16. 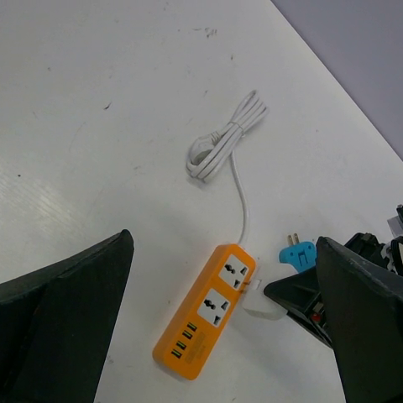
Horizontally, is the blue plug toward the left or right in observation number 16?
right
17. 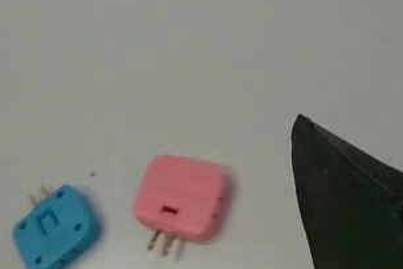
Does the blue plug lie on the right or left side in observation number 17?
left
